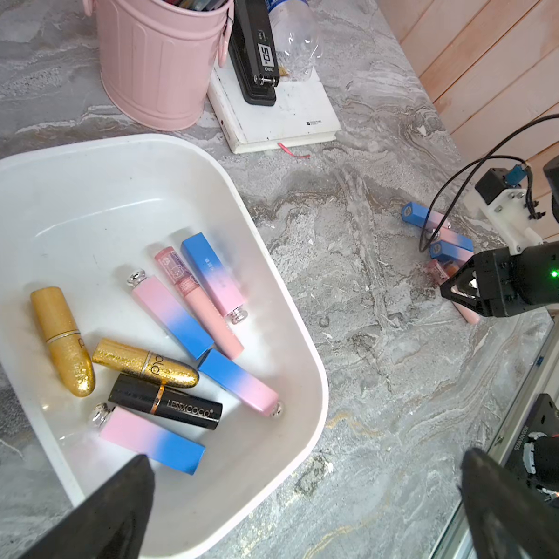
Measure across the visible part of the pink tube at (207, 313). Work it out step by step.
Real size ≈ 10.3 cm
Edges: (162, 250), (238, 356)
Size in the image = √((238 - 162)² + (356 - 250)²) = 130 px
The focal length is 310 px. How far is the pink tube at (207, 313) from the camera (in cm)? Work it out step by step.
Distance = focal length · real size / size in the image = 310 · 10.3 / 130 = 24.6 cm
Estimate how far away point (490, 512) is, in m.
0.081
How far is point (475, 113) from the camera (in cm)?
58.1
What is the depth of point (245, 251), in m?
0.260
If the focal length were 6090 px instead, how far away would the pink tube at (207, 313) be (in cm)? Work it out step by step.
Distance = focal length · real size / size in the image = 6090 · 10.3 / 130 = 482.5 cm
